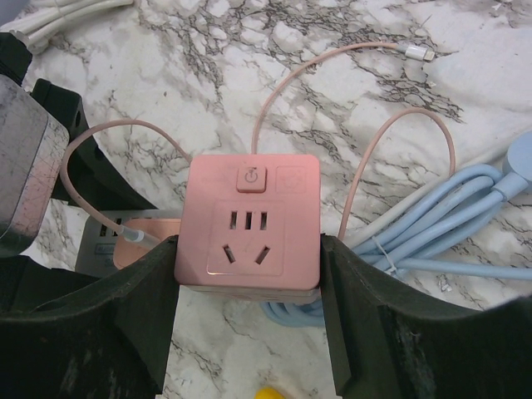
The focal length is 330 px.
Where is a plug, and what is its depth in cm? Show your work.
Location: (248, 244)
Edges: (181, 224), (319, 230)
Size in the image = √((319 - 181)² + (230 - 224)²) = 138 px
Real size ≈ 5.6 cm
Distance = focal length · real size / size in the image = 330 · 5.6 / 138 = 13.4 cm
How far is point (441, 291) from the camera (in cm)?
21.5
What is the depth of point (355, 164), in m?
0.253
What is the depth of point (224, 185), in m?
0.137
